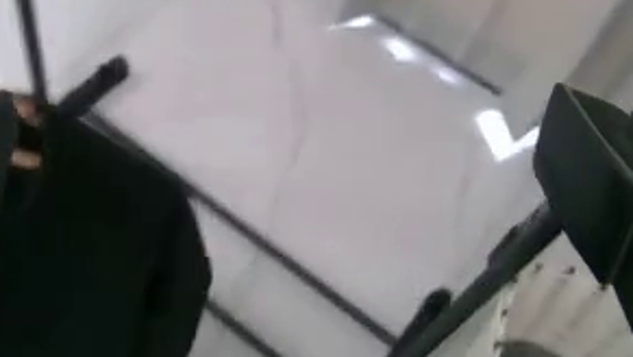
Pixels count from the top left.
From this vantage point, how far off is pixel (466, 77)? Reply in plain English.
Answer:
It's 1.5m away.
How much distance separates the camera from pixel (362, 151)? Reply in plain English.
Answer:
Maybe 1.4m.
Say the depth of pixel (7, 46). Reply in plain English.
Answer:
Somewhere near 1.3m.
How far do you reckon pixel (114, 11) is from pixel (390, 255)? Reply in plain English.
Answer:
Close to 0.7m.
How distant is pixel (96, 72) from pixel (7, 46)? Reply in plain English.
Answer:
Roughly 0.2m in a straight line.
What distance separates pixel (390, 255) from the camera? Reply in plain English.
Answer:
I'd say 1.3m.
